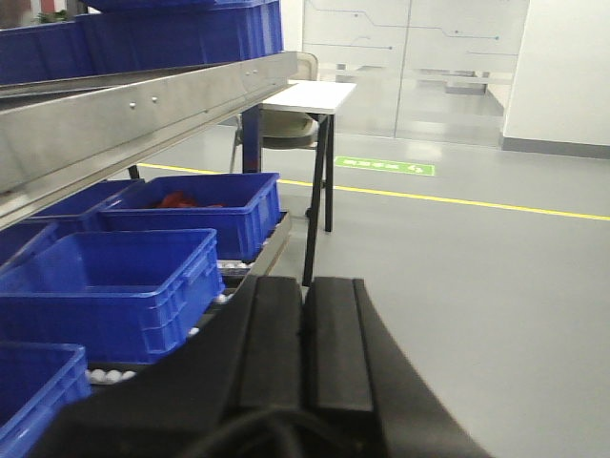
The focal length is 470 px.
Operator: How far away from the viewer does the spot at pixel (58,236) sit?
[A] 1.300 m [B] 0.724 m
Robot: [A]
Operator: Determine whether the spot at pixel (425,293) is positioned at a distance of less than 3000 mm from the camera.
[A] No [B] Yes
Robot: [B]
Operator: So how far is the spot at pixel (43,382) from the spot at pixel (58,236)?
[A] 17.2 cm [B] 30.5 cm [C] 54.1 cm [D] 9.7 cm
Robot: [C]
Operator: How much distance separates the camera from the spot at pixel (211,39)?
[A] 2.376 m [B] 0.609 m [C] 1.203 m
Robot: [C]
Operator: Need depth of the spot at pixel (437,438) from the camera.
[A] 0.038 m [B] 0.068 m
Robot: [B]
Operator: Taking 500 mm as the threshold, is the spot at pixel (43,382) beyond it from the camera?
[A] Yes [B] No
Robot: [A]
